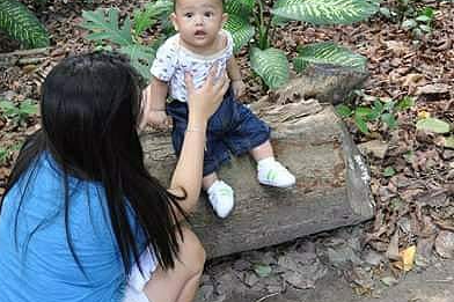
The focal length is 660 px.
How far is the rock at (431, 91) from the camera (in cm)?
322.1
